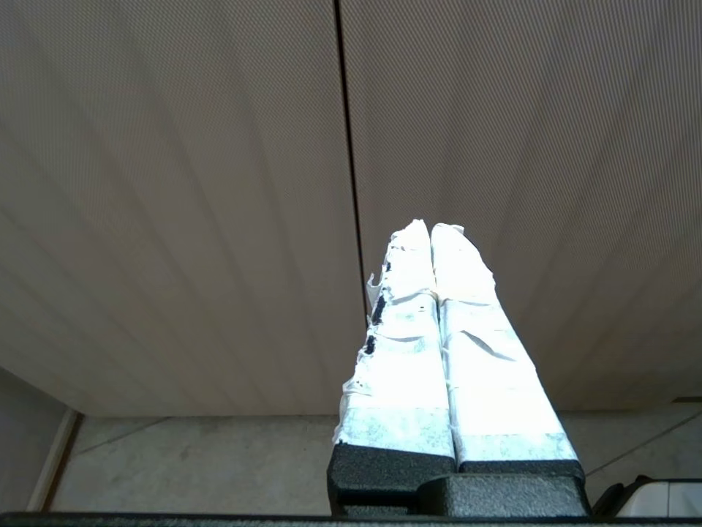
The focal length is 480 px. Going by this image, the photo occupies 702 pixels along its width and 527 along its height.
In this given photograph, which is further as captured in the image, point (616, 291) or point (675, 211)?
point (616, 291)

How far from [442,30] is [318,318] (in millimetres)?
283

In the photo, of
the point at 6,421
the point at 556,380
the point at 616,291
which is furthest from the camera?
the point at 6,421

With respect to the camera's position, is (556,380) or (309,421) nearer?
(556,380)

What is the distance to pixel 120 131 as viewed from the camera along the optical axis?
271 millimetres

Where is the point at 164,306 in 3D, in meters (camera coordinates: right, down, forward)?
(-0.163, 0.038, 0.432)

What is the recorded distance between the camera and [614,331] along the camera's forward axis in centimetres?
44.8

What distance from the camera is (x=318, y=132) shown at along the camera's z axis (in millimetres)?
261

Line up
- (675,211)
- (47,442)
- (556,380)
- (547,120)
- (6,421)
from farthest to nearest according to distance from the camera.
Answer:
(47,442) > (6,421) > (556,380) > (675,211) > (547,120)

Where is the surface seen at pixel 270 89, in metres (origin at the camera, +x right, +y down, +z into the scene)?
(-0.039, -0.086, 0.240)

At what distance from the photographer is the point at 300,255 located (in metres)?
0.35

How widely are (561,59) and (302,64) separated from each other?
0.402 ft

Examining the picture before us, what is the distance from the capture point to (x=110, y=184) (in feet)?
1.00

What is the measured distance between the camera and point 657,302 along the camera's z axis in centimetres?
40.0

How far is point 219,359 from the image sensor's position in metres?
0.52

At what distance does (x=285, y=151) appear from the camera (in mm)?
273

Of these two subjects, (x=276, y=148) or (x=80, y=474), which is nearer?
(x=276, y=148)

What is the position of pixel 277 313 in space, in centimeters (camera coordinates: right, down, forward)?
(-6.5, 4.5, 43.2)

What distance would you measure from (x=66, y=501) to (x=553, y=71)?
815 millimetres

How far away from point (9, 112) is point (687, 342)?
590 millimetres

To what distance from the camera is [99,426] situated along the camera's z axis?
29.73 inches

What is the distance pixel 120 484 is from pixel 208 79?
0.68m

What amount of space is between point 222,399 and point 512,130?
0.52m
